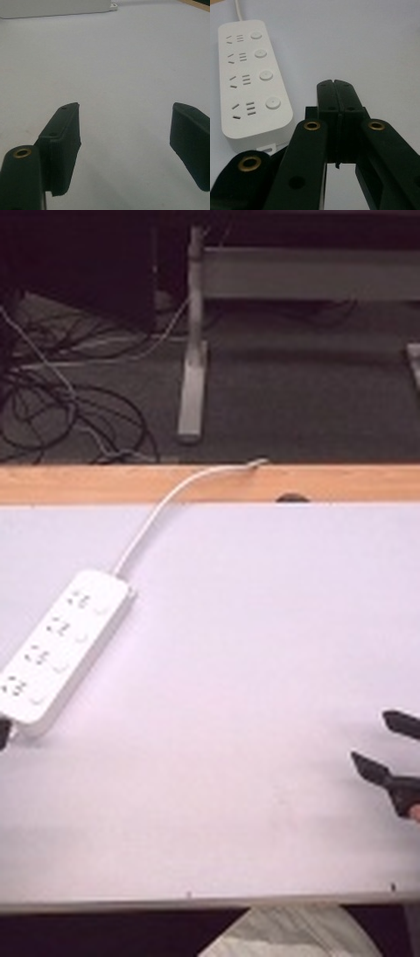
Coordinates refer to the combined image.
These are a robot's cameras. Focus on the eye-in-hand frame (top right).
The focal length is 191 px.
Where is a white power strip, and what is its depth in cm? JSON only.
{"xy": [252, 79], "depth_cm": 21.4}
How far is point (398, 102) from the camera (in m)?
0.246
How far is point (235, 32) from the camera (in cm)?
26.7
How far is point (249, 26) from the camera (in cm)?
27.9
